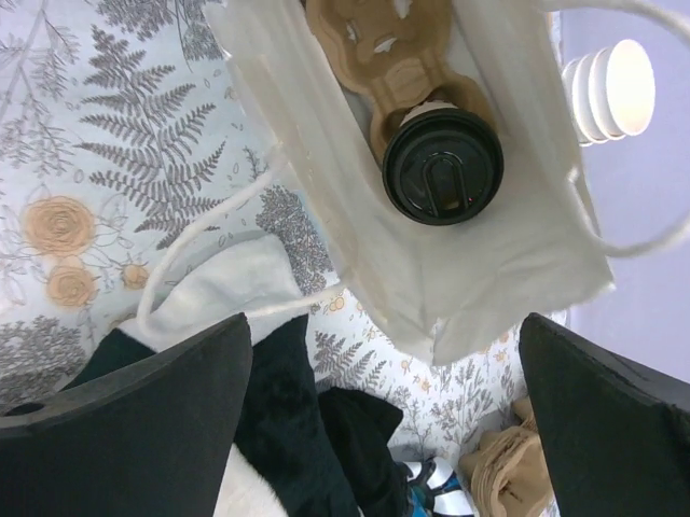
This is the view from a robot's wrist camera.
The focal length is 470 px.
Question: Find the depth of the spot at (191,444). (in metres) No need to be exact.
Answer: approximately 0.11 m

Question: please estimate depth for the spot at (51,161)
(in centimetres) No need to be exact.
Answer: approximately 33 cm

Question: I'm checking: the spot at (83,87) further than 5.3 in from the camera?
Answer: yes

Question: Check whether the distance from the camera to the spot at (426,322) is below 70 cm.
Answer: yes

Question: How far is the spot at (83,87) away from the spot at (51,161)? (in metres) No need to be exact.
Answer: approximately 0.05 m

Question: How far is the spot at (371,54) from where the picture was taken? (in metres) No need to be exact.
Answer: approximately 0.40 m

